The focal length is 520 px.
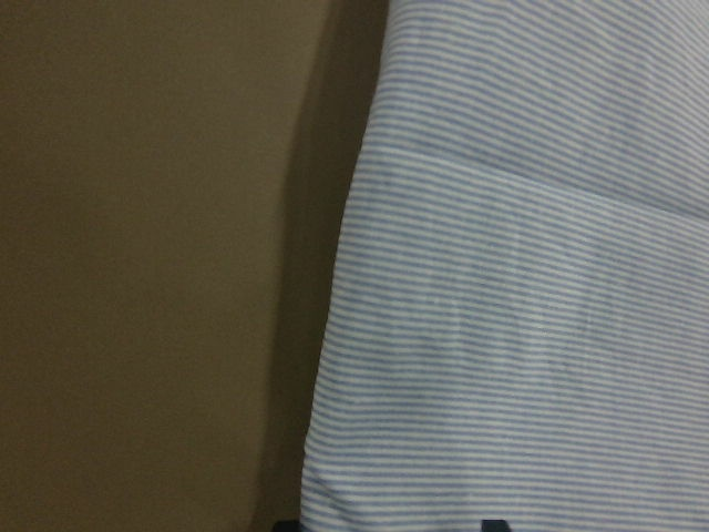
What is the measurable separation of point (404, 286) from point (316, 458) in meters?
0.06

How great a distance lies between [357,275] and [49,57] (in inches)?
3.97

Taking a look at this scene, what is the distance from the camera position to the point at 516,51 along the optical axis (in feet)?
0.52

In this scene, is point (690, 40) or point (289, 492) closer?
point (289, 492)

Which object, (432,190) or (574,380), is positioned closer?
(432,190)

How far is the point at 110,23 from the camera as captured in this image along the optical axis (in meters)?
0.14

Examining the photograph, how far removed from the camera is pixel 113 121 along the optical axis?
14.1 cm

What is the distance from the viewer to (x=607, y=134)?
0.574 feet

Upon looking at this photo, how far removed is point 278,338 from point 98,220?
60mm

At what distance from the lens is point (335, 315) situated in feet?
0.49

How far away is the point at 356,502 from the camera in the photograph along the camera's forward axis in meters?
0.15

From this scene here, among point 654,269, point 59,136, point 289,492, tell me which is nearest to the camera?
point 59,136

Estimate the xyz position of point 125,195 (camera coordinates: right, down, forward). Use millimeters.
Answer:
(-63, -20, 142)

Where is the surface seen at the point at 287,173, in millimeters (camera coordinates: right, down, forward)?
(-21, -29, 158)

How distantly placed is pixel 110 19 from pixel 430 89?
9.1 cm

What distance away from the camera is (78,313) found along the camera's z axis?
0.14 meters

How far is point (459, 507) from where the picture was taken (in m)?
0.16

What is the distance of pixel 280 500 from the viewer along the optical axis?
0.515 feet

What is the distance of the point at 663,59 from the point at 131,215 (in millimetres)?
186

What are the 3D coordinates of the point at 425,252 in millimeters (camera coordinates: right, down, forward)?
(21, -5, 155)

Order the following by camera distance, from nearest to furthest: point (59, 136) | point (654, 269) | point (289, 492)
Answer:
1. point (59, 136)
2. point (289, 492)
3. point (654, 269)

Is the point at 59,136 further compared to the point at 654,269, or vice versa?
the point at 654,269

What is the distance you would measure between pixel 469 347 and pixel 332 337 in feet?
0.14
